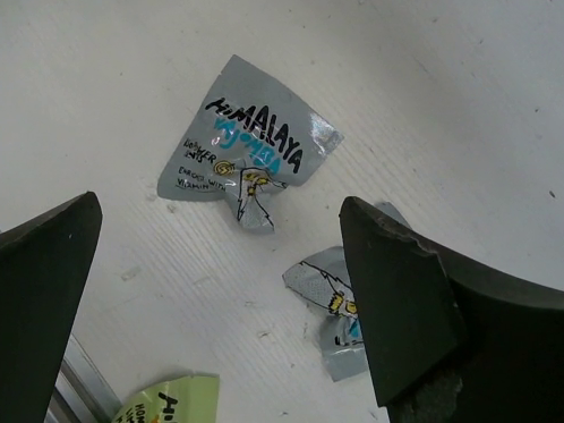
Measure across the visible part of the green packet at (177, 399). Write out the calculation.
Real span: about 5.5 cm
Endpoints: (130, 399), (216, 399)
Apparent span = 216 - 130 = 86 px
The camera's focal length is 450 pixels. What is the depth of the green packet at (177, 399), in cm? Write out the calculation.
Depth = focal length * real span / apparent span = 450 * 5.5 / 86 = 28.8 cm
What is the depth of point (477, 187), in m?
0.27
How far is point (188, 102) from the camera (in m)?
0.29
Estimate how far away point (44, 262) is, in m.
0.11
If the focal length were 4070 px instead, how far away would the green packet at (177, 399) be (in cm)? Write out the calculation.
Depth = focal length * real span / apparent span = 4070 * 5.5 / 86 = 260.3 cm
